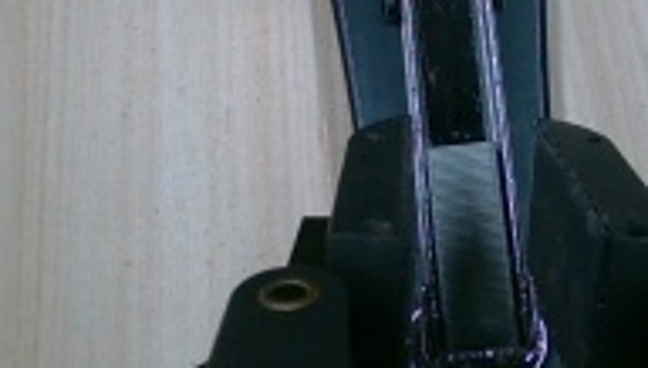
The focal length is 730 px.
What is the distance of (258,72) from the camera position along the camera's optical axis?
0.175 metres

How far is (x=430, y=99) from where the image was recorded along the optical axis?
138 millimetres

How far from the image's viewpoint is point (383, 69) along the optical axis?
153 millimetres

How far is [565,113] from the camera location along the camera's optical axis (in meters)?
0.162

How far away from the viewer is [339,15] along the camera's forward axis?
6.29 inches

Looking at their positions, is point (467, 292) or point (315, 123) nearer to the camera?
point (467, 292)

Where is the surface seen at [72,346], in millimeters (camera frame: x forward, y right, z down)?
(169, -54, 35)

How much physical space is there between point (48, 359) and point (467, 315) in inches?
3.72

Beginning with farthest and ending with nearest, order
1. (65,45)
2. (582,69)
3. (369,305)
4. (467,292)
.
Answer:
(65,45)
(582,69)
(467,292)
(369,305)

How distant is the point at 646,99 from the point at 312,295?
4.66 inches

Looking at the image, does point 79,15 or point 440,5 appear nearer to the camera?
point 440,5

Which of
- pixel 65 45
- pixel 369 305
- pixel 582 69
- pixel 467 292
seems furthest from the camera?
pixel 65 45

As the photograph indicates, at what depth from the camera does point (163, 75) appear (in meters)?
0.179

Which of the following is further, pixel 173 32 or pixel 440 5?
pixel 173 32

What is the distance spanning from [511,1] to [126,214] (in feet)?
0.322

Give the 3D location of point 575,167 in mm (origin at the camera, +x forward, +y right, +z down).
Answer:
(80, 28, -2)

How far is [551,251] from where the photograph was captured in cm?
8.4

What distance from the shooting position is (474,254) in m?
0.128

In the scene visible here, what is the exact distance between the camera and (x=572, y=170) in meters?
0.079

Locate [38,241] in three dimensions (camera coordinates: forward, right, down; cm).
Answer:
(17.5, -6.4, 1.3)

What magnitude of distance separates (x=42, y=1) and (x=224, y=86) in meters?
0.053

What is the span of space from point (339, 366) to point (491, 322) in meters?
0.074
